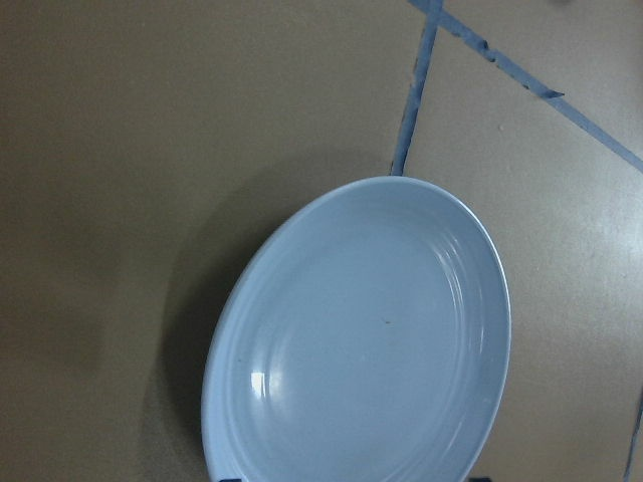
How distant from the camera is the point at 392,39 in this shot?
0.835ft

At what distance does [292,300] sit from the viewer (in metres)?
0.229

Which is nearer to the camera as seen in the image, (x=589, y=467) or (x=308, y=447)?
(x=308, y=447)

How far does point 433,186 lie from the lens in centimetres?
24.4

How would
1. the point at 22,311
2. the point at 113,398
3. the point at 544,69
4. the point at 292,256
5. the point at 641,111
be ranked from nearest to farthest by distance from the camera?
the point at 22,311 → the point at 113,398 → the point at 292,256 → the point at 544,69 → the point at 641,111

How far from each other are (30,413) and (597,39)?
444 millimetres

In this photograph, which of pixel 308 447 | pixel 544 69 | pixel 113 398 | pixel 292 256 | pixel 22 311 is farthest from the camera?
pixel 544 69

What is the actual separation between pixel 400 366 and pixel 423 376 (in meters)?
0.022

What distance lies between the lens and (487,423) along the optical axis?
29.2cm

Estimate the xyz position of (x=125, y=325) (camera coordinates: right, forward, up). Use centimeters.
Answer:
(-8.0, 19.0, -3.3)

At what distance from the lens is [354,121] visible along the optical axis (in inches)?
9.64

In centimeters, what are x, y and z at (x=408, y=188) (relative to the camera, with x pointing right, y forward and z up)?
(4.4, 23.8, 2.8)

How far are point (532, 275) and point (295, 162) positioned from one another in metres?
0.217

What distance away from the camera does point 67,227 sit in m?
0.176

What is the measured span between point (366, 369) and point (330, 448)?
4.6cm

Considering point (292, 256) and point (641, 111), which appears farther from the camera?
point (641, 111)

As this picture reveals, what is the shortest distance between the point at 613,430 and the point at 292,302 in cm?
39.6

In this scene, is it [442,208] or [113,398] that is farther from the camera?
[442,208]

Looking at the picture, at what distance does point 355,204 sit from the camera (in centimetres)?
23.0

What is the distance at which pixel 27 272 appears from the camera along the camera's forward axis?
6.68 inches

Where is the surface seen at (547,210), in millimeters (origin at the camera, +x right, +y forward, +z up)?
(169, 351, 25)

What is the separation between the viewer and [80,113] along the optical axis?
6.88 inches

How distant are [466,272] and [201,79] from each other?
188 millimetres
